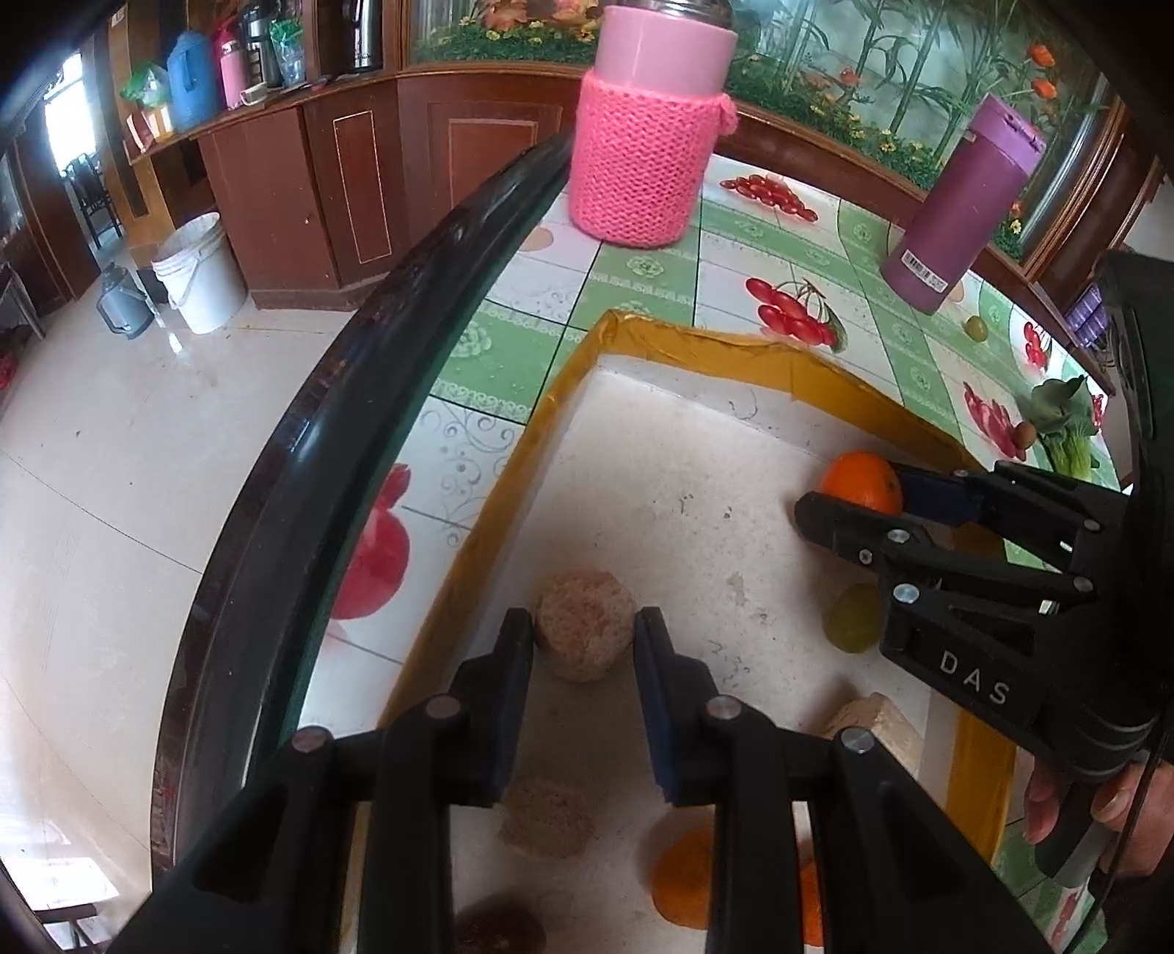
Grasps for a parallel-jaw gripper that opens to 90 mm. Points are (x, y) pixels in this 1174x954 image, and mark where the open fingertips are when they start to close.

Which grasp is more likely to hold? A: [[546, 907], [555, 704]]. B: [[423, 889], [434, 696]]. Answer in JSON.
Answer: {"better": "A", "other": "misses"}

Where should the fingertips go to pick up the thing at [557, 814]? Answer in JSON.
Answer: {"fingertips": [[464, 802], [622, 817]]}

